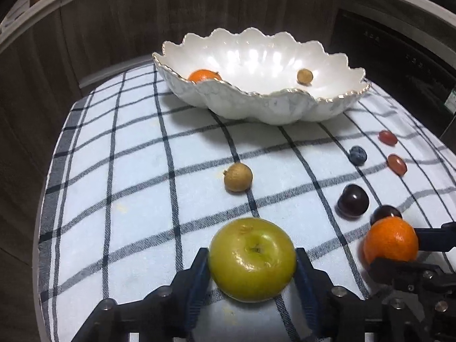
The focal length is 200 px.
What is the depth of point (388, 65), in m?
0.457
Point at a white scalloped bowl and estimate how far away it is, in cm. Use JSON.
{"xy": [258, 66], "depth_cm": 30.4}
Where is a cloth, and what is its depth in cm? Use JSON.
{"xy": [136, 195], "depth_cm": 15.1}
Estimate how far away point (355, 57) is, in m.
0.566
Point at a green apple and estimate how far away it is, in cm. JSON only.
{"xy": [252, 256], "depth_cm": 9.4}
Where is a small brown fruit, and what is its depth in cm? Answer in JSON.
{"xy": [237, 176], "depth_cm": 15.4}
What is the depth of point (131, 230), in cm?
13.5
